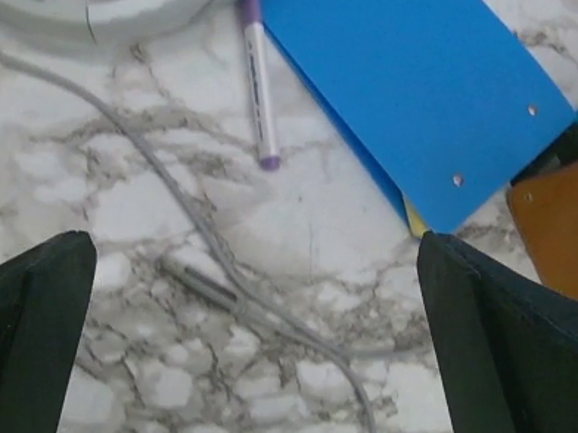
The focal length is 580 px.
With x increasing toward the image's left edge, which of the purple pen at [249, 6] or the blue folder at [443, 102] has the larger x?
the purple pen
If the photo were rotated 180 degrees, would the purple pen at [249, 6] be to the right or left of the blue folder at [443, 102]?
right
